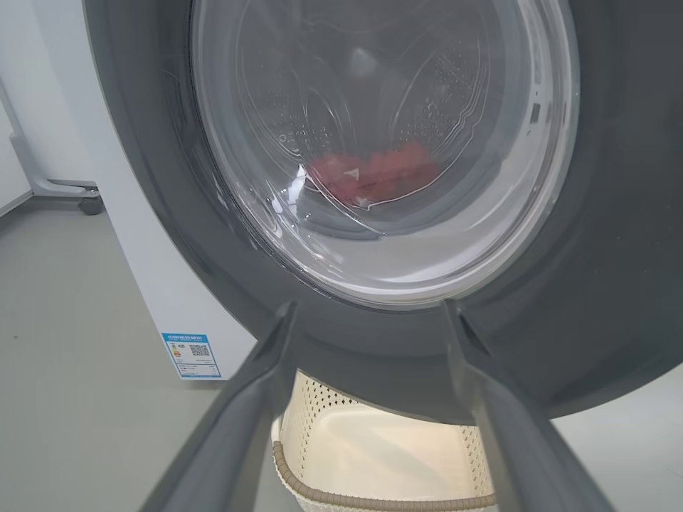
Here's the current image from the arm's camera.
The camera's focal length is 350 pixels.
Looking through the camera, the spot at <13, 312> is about 20.4 inches away.
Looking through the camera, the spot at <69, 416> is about 16.9 inches away.
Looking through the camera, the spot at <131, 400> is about 18.1 inches away.
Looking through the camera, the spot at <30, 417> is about 16.4 inches away.
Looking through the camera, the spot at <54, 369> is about 18.4 inches away.
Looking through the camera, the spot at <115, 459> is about 15.9 inches away.
